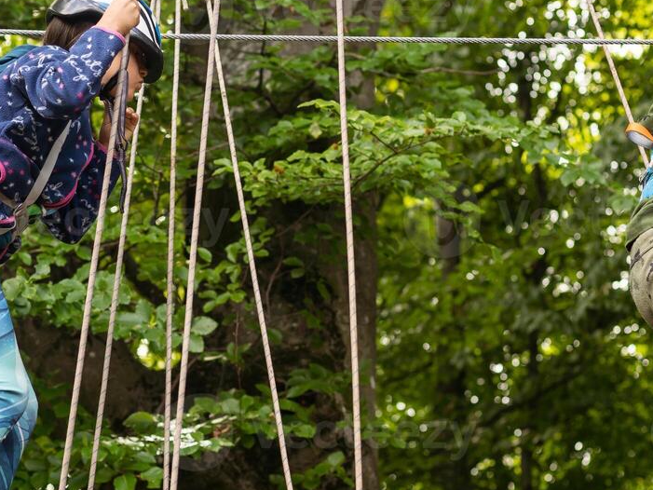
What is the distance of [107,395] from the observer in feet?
20.4

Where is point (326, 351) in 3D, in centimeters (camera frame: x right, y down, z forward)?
(0, 47, 649)

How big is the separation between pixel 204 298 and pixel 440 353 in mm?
4781

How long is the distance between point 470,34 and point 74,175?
7013 millimetres

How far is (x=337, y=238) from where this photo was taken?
6454 millimetres

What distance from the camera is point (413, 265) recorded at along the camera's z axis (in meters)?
9.60

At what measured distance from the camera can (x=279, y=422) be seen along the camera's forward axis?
3572 millimetres

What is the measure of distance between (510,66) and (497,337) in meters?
2.14

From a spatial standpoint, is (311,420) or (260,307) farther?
(311,420)

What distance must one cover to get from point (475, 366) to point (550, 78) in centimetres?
230

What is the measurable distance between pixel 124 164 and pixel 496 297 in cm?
668

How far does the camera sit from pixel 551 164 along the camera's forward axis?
647 cm

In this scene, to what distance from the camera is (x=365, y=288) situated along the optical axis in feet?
22.8

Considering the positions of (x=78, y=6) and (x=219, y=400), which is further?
(x=219, y=400)

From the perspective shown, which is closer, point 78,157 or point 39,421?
point 78,157

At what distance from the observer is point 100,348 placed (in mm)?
6208

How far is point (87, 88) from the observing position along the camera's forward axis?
11.3ft

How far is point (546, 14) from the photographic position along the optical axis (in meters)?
10.6

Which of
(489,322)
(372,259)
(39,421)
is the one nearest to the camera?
(39,421)

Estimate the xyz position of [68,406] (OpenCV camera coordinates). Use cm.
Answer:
(-102, 64, 584)

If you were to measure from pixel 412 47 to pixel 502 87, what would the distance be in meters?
4.75

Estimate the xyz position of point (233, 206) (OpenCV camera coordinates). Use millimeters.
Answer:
(-409, -169, 6508)

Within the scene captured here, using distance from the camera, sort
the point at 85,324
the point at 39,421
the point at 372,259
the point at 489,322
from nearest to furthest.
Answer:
the point at 85,324, the point at 39,421, the point at 372,259, the point at 489,322
